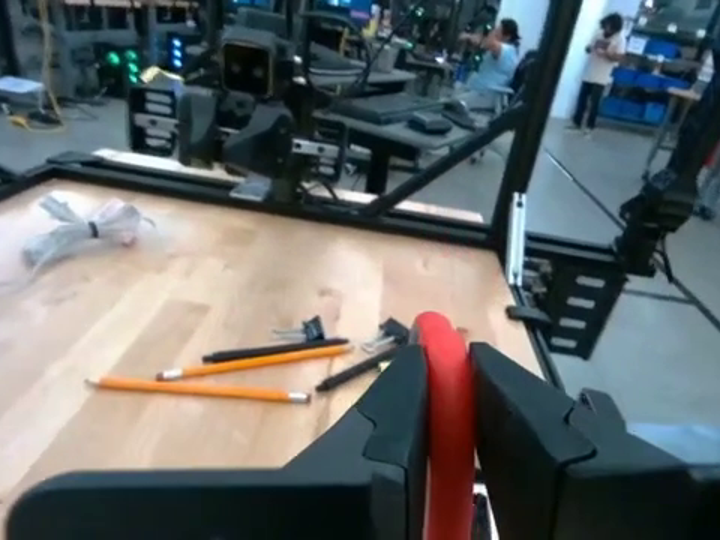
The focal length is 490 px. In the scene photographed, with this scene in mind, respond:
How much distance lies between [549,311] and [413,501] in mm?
827

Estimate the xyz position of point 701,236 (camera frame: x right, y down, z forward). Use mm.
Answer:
(2760, -274, 3705)

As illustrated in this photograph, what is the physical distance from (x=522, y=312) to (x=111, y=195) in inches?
24.87

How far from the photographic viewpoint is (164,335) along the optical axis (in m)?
0.496

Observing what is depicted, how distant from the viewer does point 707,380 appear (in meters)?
2.036

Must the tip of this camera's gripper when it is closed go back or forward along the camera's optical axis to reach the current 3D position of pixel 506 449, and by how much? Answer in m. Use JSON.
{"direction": "back", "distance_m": 0.032}

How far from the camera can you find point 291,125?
416 millimetres

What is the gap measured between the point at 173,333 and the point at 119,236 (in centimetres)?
20.5

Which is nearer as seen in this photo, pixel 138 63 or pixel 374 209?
pixel 374 209

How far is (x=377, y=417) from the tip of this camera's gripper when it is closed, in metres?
0.040

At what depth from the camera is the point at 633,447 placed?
0.059 metres

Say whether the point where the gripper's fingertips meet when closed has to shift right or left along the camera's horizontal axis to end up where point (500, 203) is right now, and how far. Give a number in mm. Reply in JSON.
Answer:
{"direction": "right", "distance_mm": 208}

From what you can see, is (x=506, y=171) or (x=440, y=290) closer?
(x=440, y=290)

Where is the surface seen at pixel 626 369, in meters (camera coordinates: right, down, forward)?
(1.163, 0.436, 2.025)

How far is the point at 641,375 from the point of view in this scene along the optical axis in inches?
78.90

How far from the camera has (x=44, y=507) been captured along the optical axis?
0.037m

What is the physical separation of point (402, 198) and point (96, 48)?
16.333 feet

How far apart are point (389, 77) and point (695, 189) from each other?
1056 millimetres

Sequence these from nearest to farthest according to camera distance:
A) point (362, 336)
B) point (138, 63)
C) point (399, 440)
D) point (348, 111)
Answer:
point (399, 440) → point (362, 336) → point (348, 111) → point (138, 63)

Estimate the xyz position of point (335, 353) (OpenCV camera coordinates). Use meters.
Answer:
(-0.024, 0.086, 0.503)

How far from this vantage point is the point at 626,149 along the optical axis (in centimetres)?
557.5

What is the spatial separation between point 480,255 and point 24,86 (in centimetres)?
435.7

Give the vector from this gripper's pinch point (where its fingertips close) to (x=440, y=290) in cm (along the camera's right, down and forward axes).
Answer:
(9.1, 0.7, 54.7)

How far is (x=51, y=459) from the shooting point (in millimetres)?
358

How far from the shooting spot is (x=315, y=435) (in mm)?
405

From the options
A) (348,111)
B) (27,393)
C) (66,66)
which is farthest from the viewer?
(66,66)

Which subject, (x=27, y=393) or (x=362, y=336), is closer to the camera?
(x=27, y=393)
